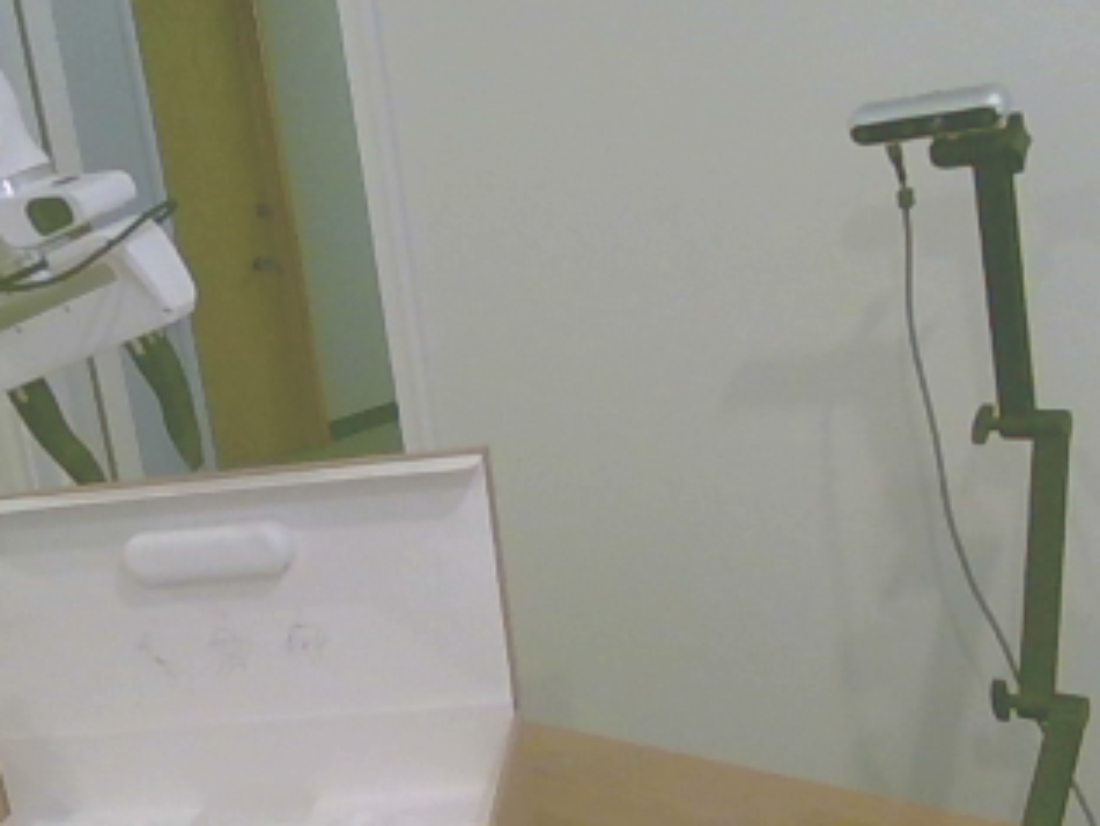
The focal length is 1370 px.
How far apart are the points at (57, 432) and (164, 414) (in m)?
0.092
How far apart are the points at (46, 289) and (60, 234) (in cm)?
5.6
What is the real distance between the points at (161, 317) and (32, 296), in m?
0.099
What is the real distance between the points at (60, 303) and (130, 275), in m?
0.061
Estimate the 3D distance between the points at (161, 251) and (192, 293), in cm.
3.3
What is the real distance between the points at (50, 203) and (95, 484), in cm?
21.0
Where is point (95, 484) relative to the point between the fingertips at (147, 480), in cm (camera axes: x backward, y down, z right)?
-1.1, 0.2, -4.0
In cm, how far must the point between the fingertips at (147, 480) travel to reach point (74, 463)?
5.3
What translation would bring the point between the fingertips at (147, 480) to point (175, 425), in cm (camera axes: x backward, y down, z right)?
4.2, -3.6, 2.9
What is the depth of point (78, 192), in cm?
85.4
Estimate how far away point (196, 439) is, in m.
0.943
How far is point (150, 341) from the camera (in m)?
0.903
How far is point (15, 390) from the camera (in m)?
0.956
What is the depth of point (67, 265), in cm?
88.8
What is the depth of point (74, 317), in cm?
90.5
